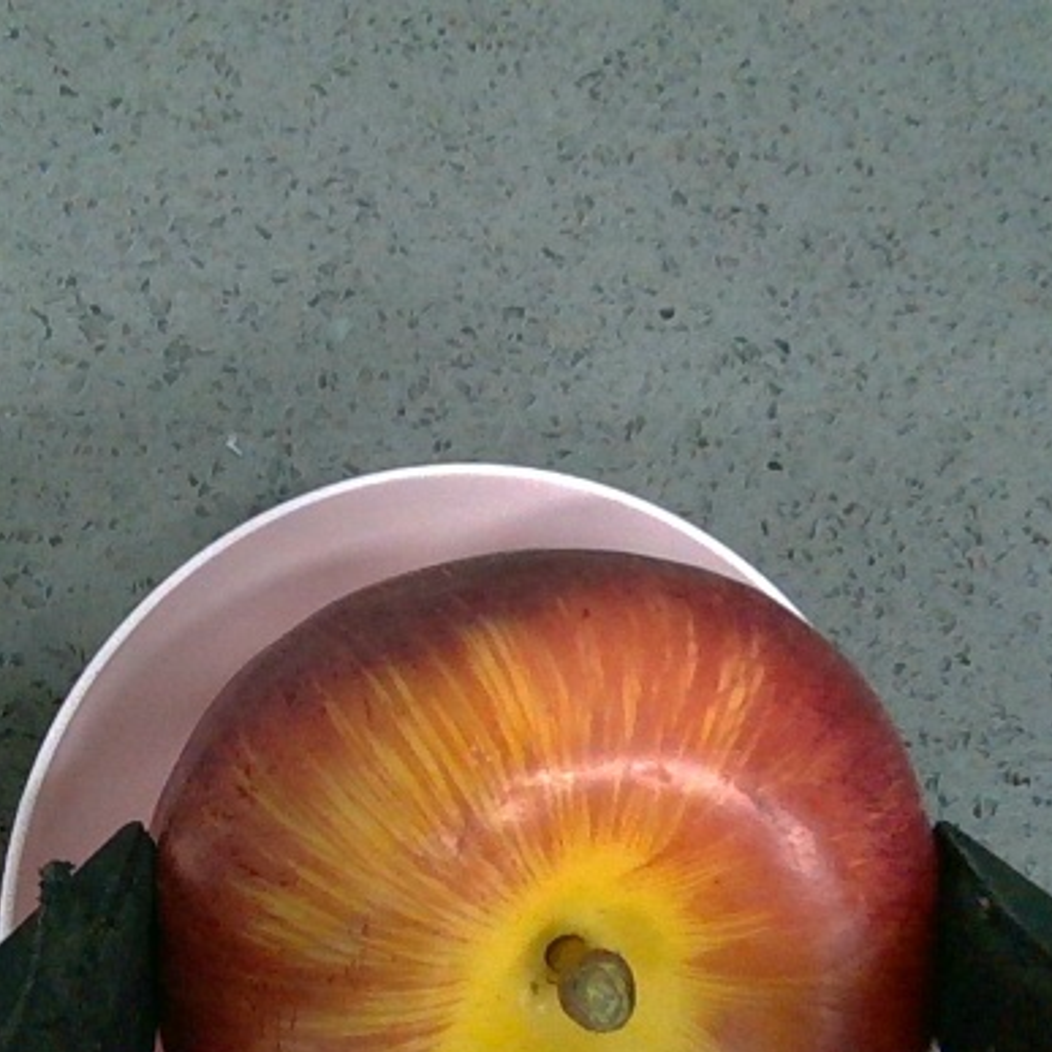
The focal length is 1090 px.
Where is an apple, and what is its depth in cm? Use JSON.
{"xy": [547, 849], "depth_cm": 8.6}
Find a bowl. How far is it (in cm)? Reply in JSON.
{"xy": [360, 531], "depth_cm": 14.6}
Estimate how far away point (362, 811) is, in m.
0.085
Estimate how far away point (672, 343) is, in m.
0.211
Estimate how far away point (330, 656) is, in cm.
9.2
